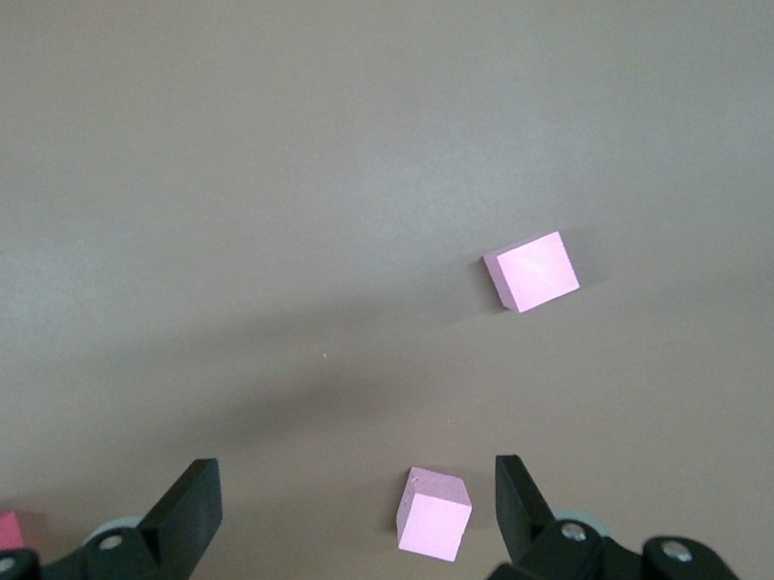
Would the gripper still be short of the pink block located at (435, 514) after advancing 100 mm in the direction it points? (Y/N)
Y
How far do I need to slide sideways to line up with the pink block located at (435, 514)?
Right by 5.9 cm
